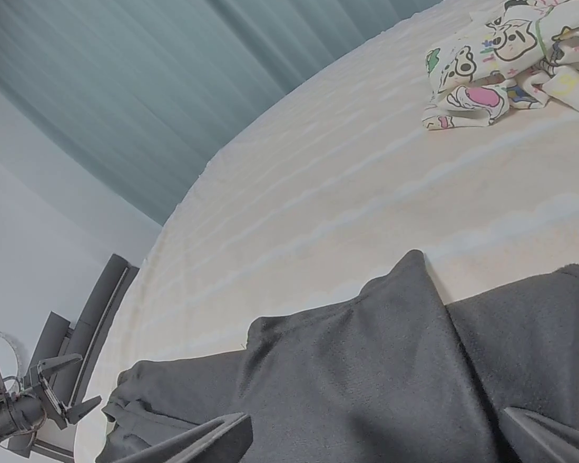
### between pixel column 453, row 129 and pixel column 528, row 61 which is further from camera
Use a full sentence.
Between pixel column 453, row 129 and pixel column 528, row 61, the more distant from the lens is pixel column 453, row 129.

### How far away does pixel column 270, row 160 sit from the point where this was shot? Use a full sentence.
The estimated depth of pixel column 270, row 160 from the camera is 55.9 cm.

### What is the direct line distance between pixel column 437, row 286 and pixel column 270, row 160? Use a full sentence.
The distance separating pixel column 437, row 286 and pixel column 270, row 160 is roughly 47.7 cm.

### Pixel column 476, row 386 nearer to the lens than pixel column 266, row 148?
Yes

### How much is the distance from pixel column 528, row 61 to pixel column 266, row 148? Use a full sentence.
The distance separating pixel column 528, row 61 and pixel column 266, row 148 is roughly 56.8 cm.

### Which would the camera see as farther away: pixel column 437, row 286 or pixel column 425, row 441? Use a full sentence.
From the camera's viewpoint, the farther of pixel column 437, row 286 and pixel column 425, row 441 is pixel column 437, row 286.

